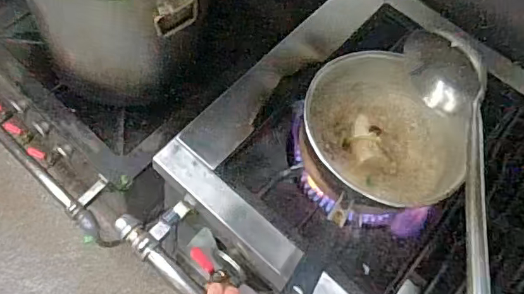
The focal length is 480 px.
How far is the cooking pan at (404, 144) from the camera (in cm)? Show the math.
Opposite edges: (303, 127), (468, 127)
Physical size ≈ 23.9 cm
Size in the image = 468 − 303 = 165 px
Distance from the camera = focal length × physical size / size in the image = 480 × 23.9 / 165 = 69.5 cm
